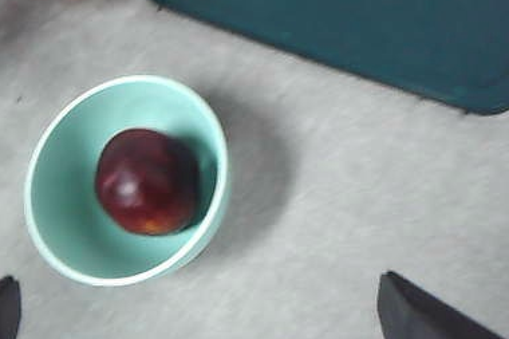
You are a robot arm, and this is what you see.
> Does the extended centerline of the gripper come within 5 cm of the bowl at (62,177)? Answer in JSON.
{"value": false}
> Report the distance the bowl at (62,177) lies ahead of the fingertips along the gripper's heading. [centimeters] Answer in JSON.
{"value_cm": 23.4}
